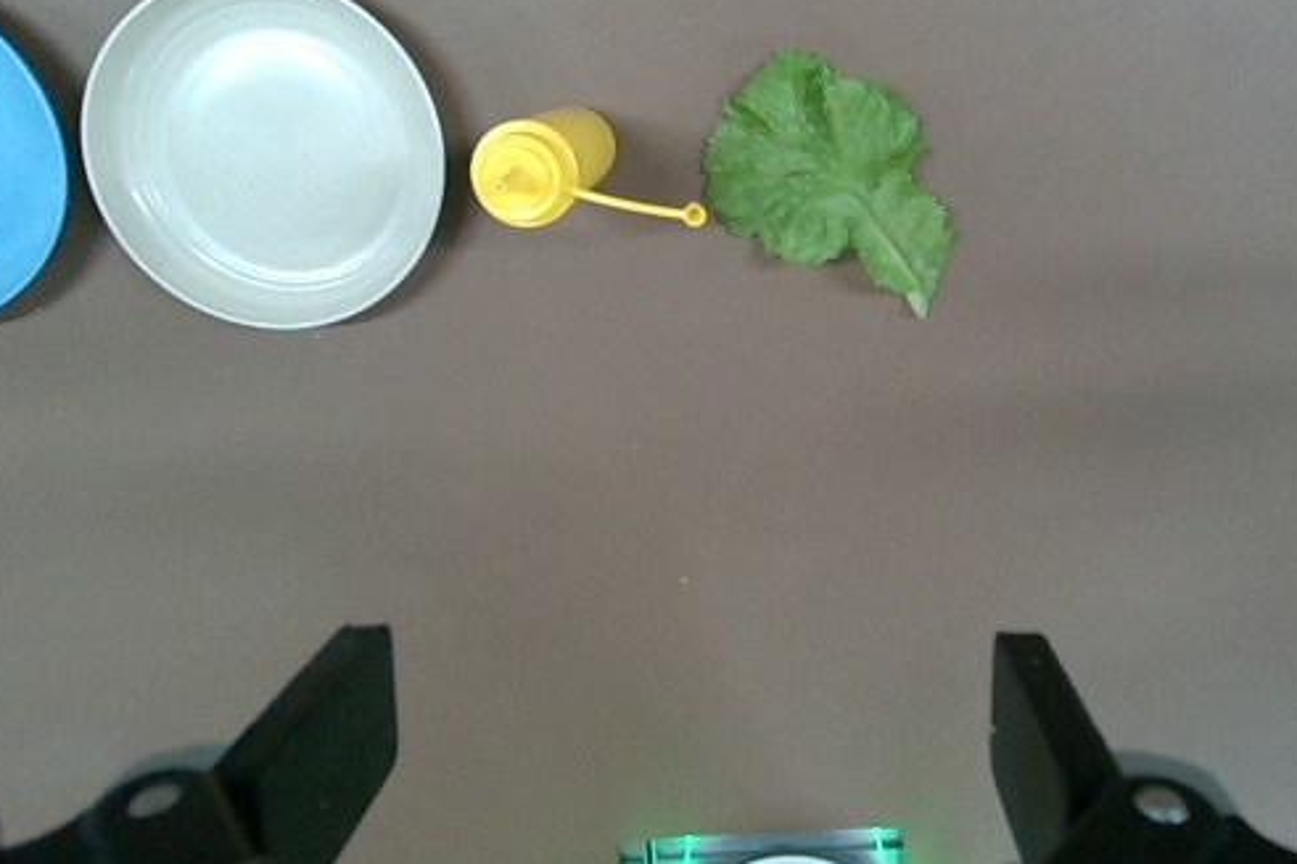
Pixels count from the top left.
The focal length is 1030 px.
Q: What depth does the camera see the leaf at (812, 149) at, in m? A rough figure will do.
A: 0.58 meters
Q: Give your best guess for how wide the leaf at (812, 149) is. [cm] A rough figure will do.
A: 14 centimeters
